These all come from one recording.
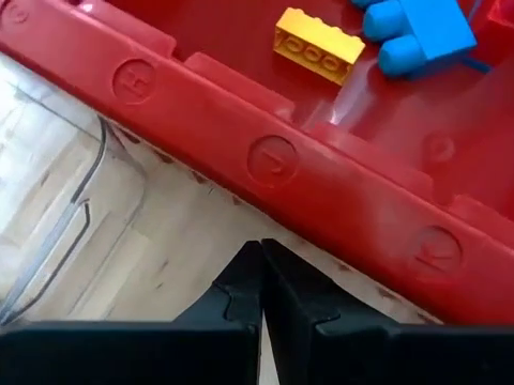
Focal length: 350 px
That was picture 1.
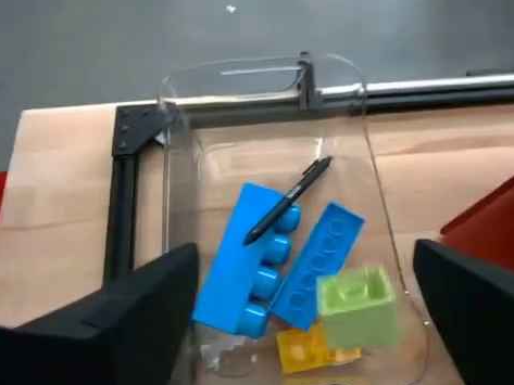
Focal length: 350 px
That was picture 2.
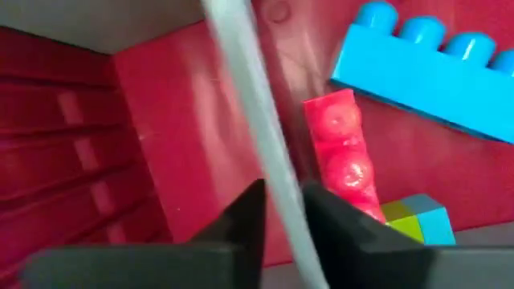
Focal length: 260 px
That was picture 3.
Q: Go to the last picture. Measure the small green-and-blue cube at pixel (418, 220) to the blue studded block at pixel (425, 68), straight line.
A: 0.092 m
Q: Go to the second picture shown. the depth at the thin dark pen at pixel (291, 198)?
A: 0.324 m
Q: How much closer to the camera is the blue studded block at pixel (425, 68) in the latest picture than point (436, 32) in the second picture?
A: 1.349 m
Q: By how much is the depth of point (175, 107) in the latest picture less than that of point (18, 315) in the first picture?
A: 0.038 m
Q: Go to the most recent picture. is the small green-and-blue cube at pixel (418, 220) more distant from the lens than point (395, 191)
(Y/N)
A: N
